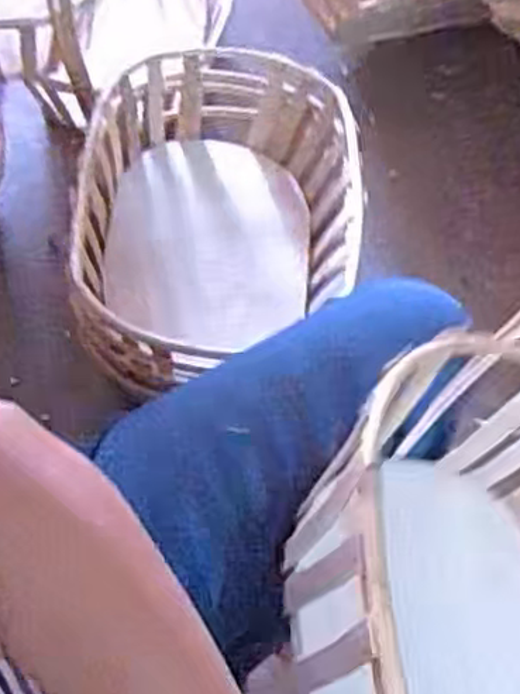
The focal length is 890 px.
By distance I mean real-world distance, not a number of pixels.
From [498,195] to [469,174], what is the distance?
54 millimetres

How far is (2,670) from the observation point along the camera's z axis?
40.5 cm

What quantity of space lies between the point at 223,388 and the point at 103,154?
50.0 cm

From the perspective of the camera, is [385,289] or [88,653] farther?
[385,289]

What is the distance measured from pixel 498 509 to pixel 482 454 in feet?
0.135

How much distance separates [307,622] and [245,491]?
104 millimetres

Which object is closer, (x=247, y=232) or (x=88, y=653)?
(x=88, y=653)

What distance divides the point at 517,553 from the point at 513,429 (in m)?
0.087

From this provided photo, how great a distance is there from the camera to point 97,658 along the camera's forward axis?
32.2 centimetres

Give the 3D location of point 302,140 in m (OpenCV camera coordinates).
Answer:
(0.046, -0.237, 1.113)

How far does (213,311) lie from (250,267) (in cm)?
7.2

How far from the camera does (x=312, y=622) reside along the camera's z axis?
479 mm

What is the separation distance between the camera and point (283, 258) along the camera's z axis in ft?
3.303

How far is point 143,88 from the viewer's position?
1.040 m

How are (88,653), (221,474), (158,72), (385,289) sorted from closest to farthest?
(88,653) → (221,474) → (385,289) → (158,72)

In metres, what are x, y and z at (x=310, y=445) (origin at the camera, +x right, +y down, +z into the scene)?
(0.031, 0.061, 0.554)

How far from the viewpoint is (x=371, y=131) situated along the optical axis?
1.261 metres

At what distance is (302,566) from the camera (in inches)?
19.79

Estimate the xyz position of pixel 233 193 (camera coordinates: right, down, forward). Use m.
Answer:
(-0.033, -0.170, 1.060)

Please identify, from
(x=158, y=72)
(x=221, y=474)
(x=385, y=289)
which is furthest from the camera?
(x=158, y=72)

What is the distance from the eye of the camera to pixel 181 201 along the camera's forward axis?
1048mm

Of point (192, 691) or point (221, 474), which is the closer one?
point (192, 691)

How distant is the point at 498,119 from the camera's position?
4.102ft
